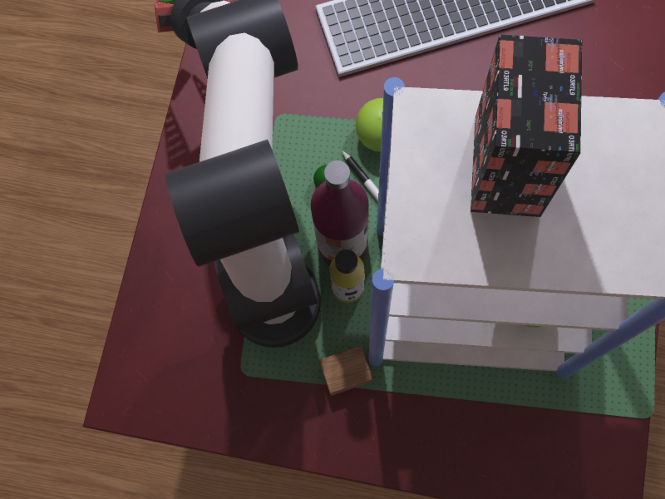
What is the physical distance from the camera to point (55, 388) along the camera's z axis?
201.2 centimetres

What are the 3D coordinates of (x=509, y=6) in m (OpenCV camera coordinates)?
(0.284, -0.391, 1.389)

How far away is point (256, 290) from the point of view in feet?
3.48

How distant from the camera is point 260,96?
0.97 metres

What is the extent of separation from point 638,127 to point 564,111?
20.0 centimetres

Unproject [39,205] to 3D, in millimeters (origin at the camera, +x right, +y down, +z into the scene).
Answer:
(-727, -110, 2142)

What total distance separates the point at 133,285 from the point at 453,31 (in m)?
0.64

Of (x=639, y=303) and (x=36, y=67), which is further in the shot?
(x=36, y=67)

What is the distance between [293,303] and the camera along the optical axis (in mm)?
1122

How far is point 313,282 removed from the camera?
125.0 centimetres

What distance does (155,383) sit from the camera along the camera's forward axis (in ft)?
4.12

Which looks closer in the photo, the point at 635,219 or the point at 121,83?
the point at 635,219

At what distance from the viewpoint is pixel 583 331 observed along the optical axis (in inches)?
42.81

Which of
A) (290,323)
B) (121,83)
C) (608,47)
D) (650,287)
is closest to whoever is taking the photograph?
(650,287)

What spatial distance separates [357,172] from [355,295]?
201 millimetres

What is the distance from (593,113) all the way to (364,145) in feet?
1.71

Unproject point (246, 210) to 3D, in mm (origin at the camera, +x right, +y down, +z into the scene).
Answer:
(-85, -38, 855)

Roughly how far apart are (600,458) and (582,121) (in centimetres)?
57.1

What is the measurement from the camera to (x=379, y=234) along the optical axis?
129.8cm

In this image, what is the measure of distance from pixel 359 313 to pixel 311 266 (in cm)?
10.2

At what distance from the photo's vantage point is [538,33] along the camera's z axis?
1.39 m

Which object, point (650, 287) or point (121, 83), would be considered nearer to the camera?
point (650, 287)

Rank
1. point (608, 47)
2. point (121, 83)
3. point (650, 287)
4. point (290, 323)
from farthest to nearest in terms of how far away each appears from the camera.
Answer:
point (121, 83)
point (608, 47)
point (290, 323)
point (650, 287)
